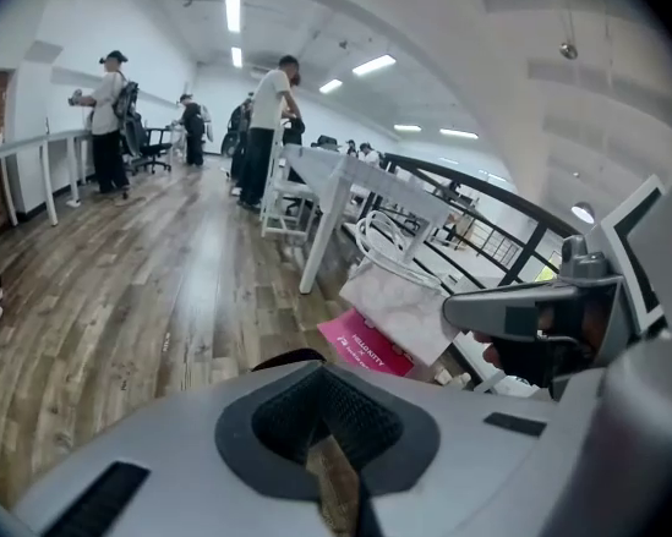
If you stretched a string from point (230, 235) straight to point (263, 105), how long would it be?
Straight line: 1.24m.
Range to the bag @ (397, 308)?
About 0.19m.
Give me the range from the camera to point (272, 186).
Point (272, 186) sits about 1.25m away.
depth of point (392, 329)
Around 0.18m.
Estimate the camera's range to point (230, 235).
Around 1.29m.
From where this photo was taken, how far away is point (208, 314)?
Approximately 0.70m.
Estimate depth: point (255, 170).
Maybe 1.58m.
